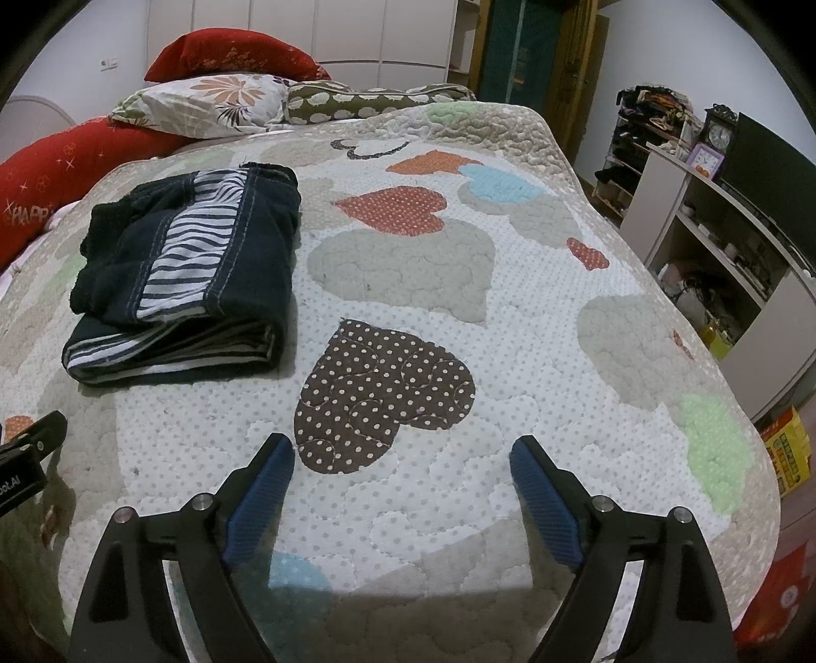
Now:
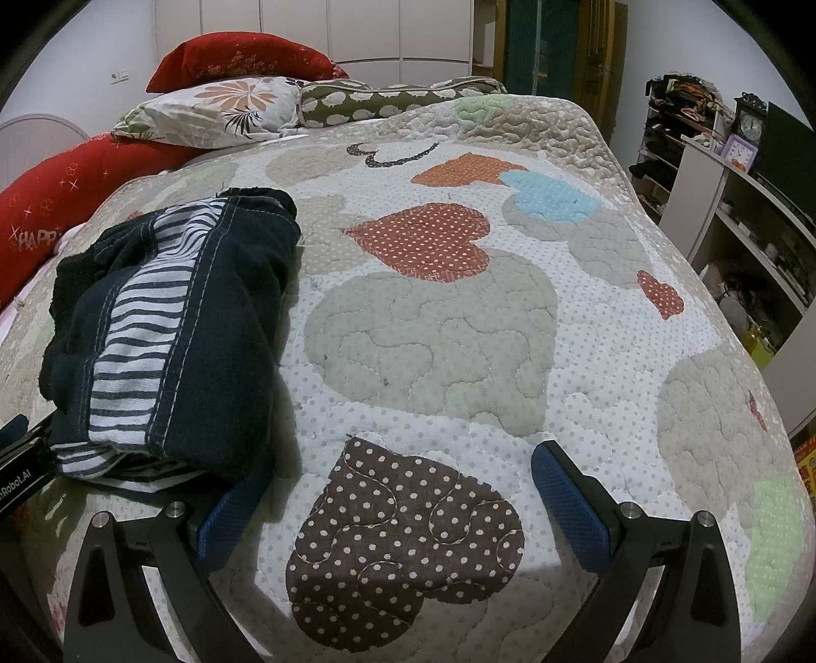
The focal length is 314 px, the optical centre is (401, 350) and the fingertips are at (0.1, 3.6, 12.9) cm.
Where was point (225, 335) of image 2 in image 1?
[266, 248]
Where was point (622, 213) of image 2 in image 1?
[562, 199]
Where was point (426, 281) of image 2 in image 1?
[396, 235]
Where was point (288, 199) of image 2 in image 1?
[293, 175]
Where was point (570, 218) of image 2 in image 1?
[514, 200]
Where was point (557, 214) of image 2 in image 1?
[503, 197]
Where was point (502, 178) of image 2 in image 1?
[460, 170]
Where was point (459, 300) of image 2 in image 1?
[420, 247]
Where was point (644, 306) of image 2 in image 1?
[569, 260]
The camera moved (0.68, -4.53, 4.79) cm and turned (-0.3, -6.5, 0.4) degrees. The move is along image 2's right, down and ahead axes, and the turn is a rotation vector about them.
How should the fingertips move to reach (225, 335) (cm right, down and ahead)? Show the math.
Same point in image 1: (266, 248)
Lens distortion: too large to triangulate
Depth ~ 9.0 cm
Right of the camera ~ -5.7 cm
Down from the camera ~ -0.5 cm
Offset = (right, down, depth) - fingertips = (-5.7, -0.5, 9.0) - (0.1, 3.6, 12.9) = (-5.8, -4.1, -3.9) cm
Between the fingers? no
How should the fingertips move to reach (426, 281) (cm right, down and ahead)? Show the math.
Same point in image 1: (396, 235)
Lens distortion: too large to triangulate
Depth ~ 15.8 cm
Right of the camera = (x - centre x) * depth / focal length = (426 - 401) * 15.8 / 314 = 1.3 cm
Down from the camera = (y - centre y) * depth / focal length = (281 - 350) * 15.8 / 314 = -3.5 cm
Offset = (right, down, depth) - fingertips = (1.3, -3.5, 15.8) - (0.1, 3.6, 12.9) = (1.2, -7.1, 2.9) cm
Between the fingers? no
